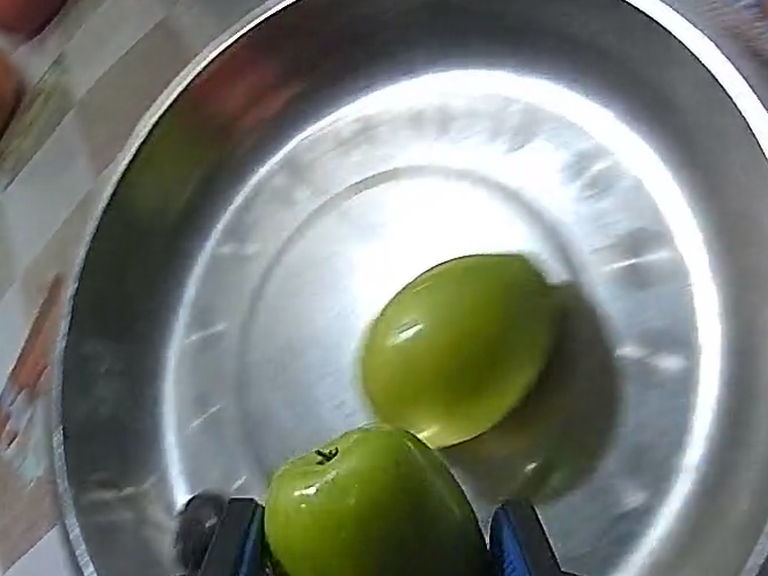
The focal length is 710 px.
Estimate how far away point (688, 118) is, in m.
0.154
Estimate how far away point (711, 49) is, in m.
0.139
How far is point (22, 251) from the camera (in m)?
0.316
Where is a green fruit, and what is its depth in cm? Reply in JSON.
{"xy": [463, 342], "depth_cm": 15.5}
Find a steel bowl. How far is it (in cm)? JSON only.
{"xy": [418, 108], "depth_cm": 21.4}
